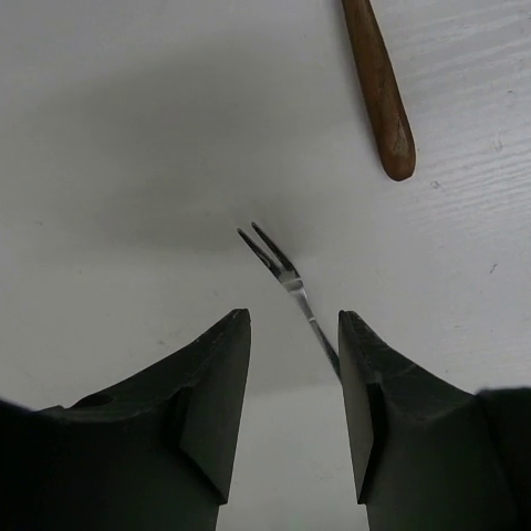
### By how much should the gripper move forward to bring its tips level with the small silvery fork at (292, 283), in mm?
About 29 millimeters along the axis.

